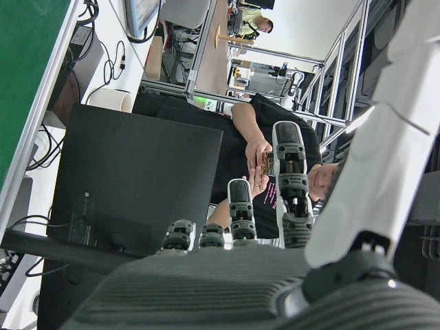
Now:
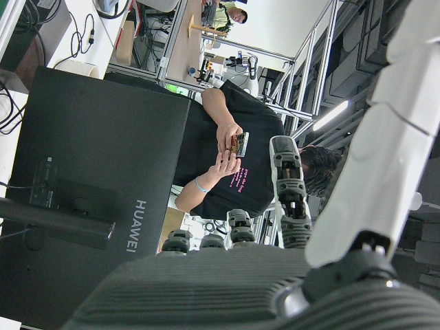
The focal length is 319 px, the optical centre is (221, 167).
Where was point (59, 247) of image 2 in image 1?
[98, 280]
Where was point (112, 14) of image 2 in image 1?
[141, 38]
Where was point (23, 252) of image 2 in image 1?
[64, 285]
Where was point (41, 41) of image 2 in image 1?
[76, 77]
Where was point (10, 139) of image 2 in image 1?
[49, 172]
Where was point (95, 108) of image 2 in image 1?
[128, 143]
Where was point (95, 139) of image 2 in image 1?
[130, 174]
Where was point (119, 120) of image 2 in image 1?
[152, 154]
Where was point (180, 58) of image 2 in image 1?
[208, 69]
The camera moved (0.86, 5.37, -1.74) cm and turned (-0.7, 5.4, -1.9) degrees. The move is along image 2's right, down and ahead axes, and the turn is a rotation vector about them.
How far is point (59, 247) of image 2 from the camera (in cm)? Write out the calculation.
Same point in image 1: (98, 280)
Lens distortion: small
With the camera's turn undone = (98, 280) rotated by (0.7, -5.4, 1.9) degrees = (59, 276)
Shift in y = 276 - 247 = 29 px
Pixels from centre = 276 - 167 = 109 px
Depth = (focal length * move down - pixels from centre * move ahead) / shift = (319 * 5.37 - 109 * (-1.74)) / 29 = (1713.03 - (-189.66)) / 29 = 1902.69 / 29 = 65.6 cm
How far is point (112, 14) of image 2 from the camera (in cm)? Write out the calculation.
Same point in image 1: (141, 38)
Lens distortion: small
With the camera's turn undone = (141, 38) rotated by (0.7, -5.4, 1.9) degrees = (112, 27)
Shift in y = 27 - 14 = 13 px
Pixels from centre = 27 - 167 = -140 px
Depth = (focal length * move down - pixels from centre * move ahead) / shift = (319 * 5.37 - (-140) * (-1.74)) / 13 = (1713.03 - 243.6) / 13 = 1469.43 / 13 = 113.0 cm
